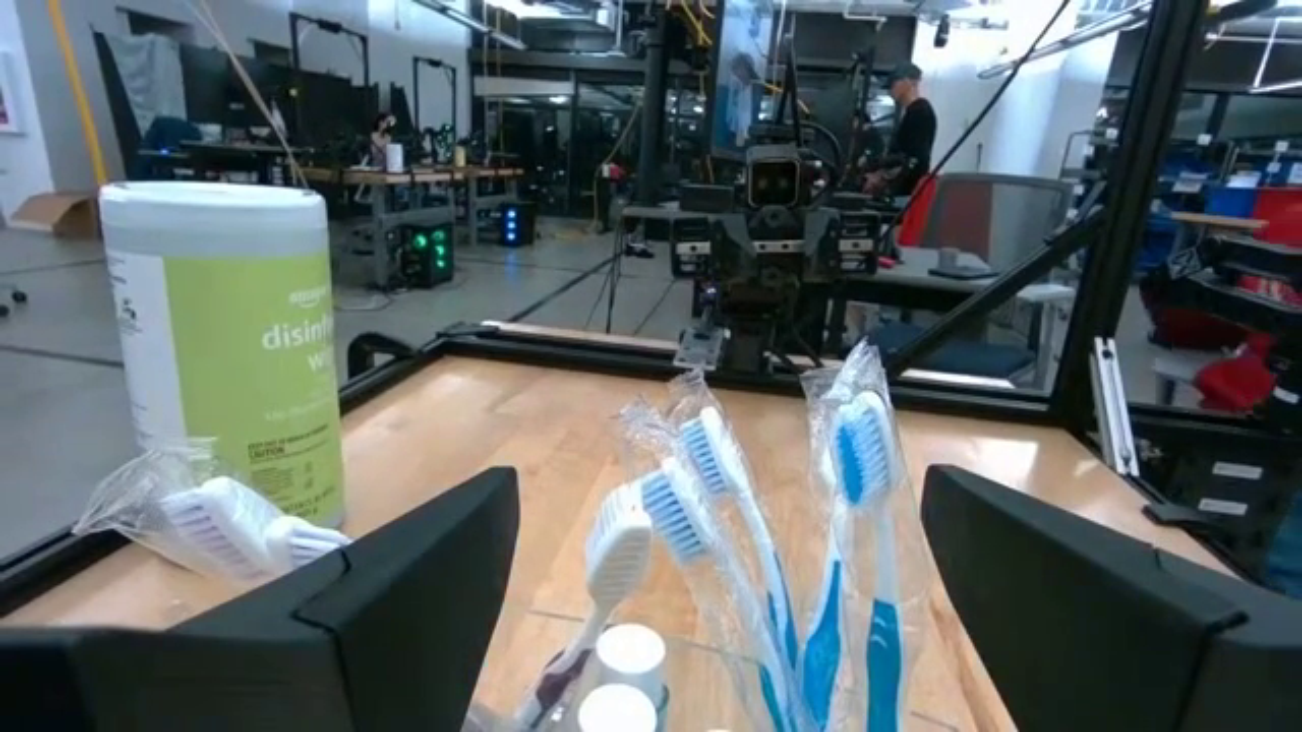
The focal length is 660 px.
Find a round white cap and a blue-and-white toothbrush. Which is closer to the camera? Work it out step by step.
Round white cap: pixel (631, 643), depth ≈ 21.3 cm
Blue-and-white toothbrush: pixel (861, 468), depth ≈ 16.8 cm
Compare the depths: 16.8 < 21.3
Closer: blue-and-white toothbrush
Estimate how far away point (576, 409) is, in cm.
66.5
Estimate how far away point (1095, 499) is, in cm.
55.7
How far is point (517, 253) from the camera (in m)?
5.822
